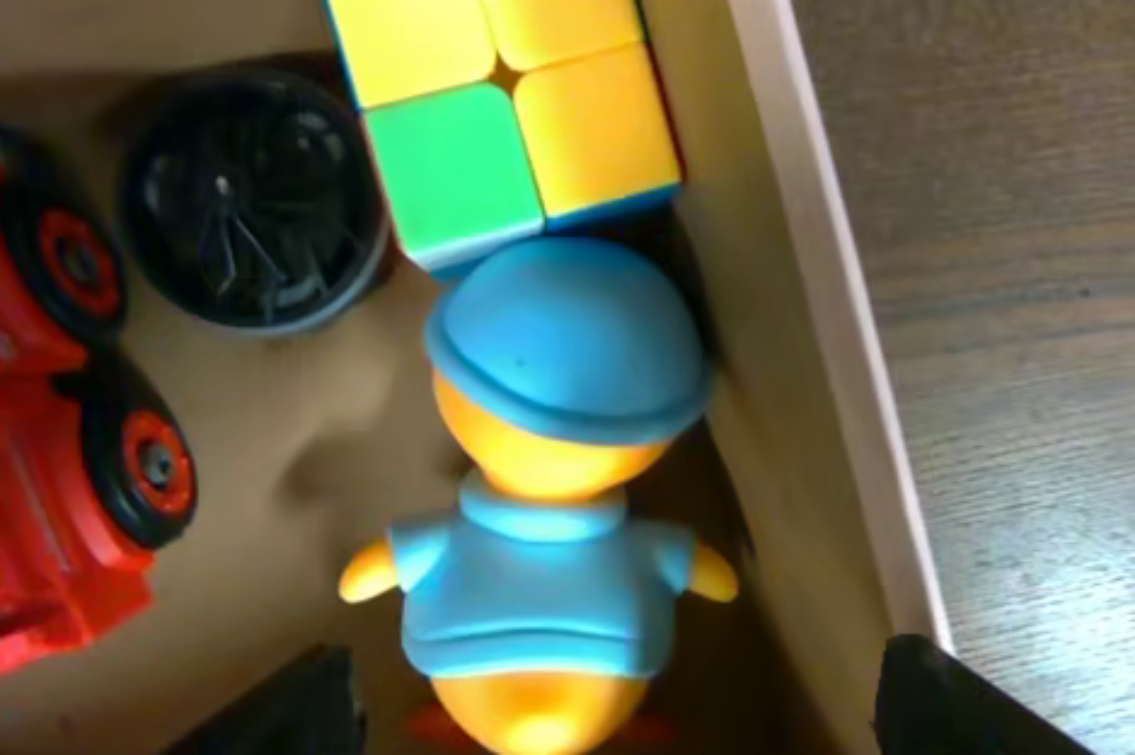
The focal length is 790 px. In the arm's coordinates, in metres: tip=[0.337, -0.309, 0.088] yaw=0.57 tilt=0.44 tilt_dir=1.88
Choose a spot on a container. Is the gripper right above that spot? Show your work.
Container: at (824, 330)
Spot straight below the gripper: (587, 572)
Offset right in the image ~ 0.027 m
Offset up in the image ~ 0.043 m
Image right, in the arm's axes = (cos(yaw), sin(yaw)) = (cos(0.57), sin(0.57)) = (0.842, 0.540)
Image up, in the arm's axes = (-sin(yaw), cos(yaw)) = (-0.540, 0.842)
Move = offset right * image right + offset up * image up = 0.027 * (0.842, 0.540) + 0.043 * (-0.540, 0.842) = (0.000, 0.051) m
Goal = tip + move = (0.337, -0.309) + (0.000, 0.051) = (0.337, -0.258) m
Distance to move = sqrt(0.000**2 + 0.051**2) = 0.051 m
Lined up (within 0.02 m)? 0.051 >= 0.02, so no
